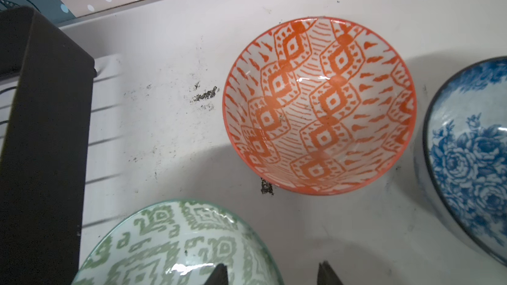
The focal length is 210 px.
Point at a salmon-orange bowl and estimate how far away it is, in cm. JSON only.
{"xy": [320, 101], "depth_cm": 17.5}
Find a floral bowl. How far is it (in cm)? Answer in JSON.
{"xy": [495, 142], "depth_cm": 14.9}
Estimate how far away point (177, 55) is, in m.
0.223
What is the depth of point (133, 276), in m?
0.137
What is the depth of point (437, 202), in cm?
10.8
